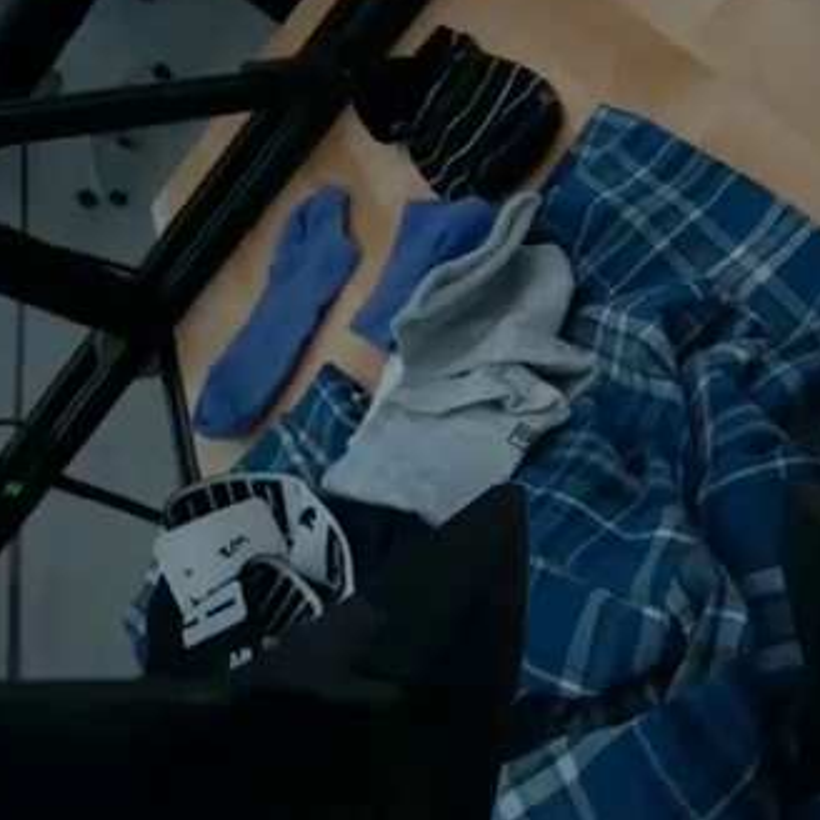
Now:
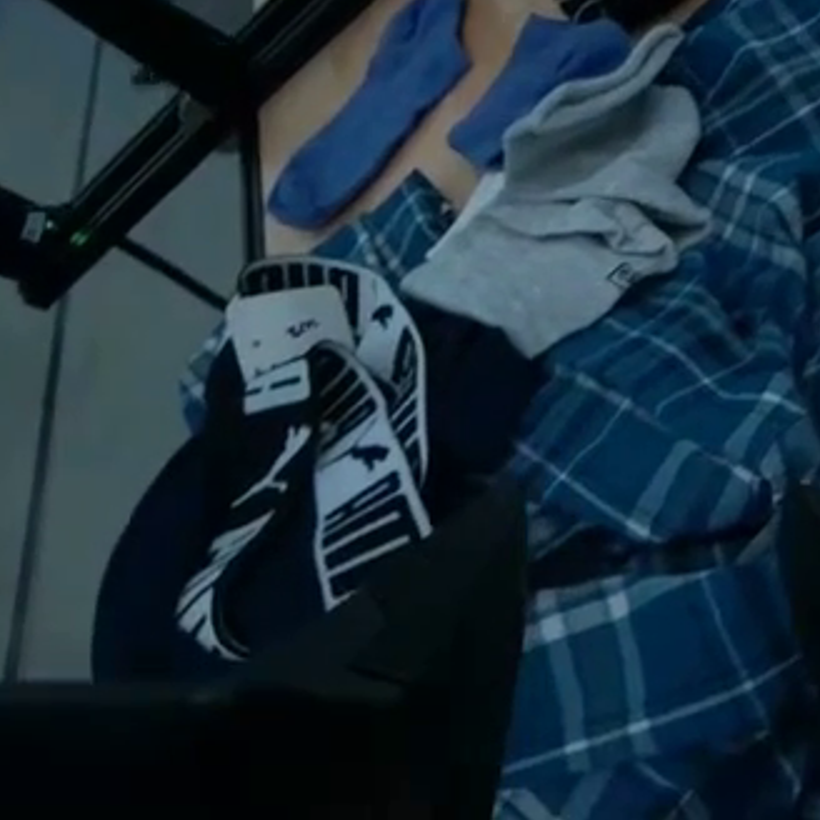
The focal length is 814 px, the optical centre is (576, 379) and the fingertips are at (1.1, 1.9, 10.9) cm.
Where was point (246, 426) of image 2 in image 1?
[188, 659]
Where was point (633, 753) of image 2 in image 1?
out of view
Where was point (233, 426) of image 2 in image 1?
[176, 660]
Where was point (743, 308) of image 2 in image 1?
[635, 446]
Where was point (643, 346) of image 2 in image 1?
[547, 503]
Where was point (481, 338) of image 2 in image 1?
[400, 526]
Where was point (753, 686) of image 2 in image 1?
out of view
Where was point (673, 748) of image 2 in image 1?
out of view
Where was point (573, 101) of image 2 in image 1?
[449, 280]
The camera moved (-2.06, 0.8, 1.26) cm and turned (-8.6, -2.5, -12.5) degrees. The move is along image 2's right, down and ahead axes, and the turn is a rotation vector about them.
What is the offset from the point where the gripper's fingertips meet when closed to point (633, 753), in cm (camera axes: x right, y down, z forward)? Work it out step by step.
In image 1: out of view, so can't triangulate
Estimated depth ≈ 18.2 cm
Right of the camera = (x - centre x) × depth / focal length = (633 - 576) × 18.2 / 814 = 1.3 cm
Down from the camera = (y - centre y) × depth / focal length = (753 - 379) × 18.2 / 814 = 8.4 cm
From the fingertips = (right, down, depth) - fingertips = (1.3, 8.4, 18.2) - (1.1, 1.9, 10.9) = (0.2, 6.5, 7.3) cm
Between the fingers? no
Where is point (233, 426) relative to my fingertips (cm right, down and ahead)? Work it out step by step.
In image 1: (176, 660)
Lens distortion: small, but the parallax is too slight for a reliable depth
Estimated depth ≈ 27.9 cm
Right of the camera = (x - centre x) × depth / focal length = (233 - 576) × 27.9 / 814 = -11.8 cm
Down from the camera = (y - centre y) × depth / focal length = (426 - 379) × 27.9 / 814 = 1.6 cm
From the fingertips = (right, down, depth) - fingertips = (-11.8, 1.6, 27.9) - (1.1, 1.9, 10.9) = (-12.9, -0.3, 17.0) cm
Between the fingers? no
